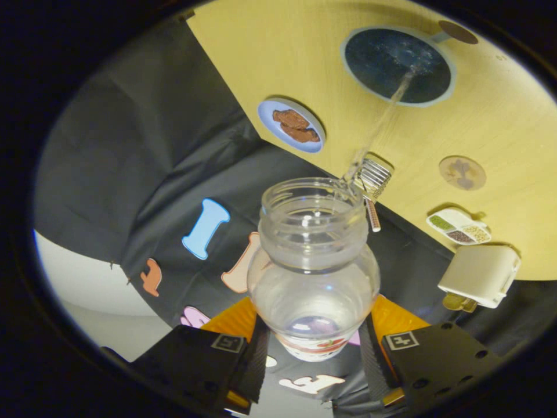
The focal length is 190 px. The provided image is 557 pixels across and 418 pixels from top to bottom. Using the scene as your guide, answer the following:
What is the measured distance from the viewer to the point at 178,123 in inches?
30.71

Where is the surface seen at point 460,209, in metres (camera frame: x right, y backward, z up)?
(0.344, -0.239, 0.004)

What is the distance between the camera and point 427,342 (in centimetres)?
4.1

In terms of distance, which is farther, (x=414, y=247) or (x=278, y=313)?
(x=414, y=247)

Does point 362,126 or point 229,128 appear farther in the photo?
point 229,128

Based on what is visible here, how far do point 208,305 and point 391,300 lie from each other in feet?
2.67

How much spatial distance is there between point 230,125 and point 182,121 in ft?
0.92

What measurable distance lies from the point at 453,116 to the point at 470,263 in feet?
1.30

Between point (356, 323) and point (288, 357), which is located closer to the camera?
point (356, 323)

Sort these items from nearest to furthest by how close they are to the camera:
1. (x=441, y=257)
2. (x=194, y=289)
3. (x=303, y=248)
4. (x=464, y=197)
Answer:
(x=303, y=248)
(x=464, y=197)
(x=441, y=257)
(x=194, y=289)

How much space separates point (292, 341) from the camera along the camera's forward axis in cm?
8.3

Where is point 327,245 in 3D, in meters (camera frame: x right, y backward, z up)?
(0.018, -0.068, -0.016)

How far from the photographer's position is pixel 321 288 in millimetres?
74

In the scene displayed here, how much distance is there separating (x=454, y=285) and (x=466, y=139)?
387 mm

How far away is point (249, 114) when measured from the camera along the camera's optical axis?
502 mm

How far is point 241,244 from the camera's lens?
0.74 meters

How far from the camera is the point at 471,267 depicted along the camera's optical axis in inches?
9.61

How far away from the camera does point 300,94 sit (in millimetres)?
302

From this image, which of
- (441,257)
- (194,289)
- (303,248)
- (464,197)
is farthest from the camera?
(194,289)

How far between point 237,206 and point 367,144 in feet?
1.91

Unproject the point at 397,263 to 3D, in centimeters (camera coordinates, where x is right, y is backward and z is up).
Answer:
(42.2, -56.5, -22.8)

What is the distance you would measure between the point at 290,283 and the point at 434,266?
0.75m

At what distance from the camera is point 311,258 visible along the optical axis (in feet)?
0.23
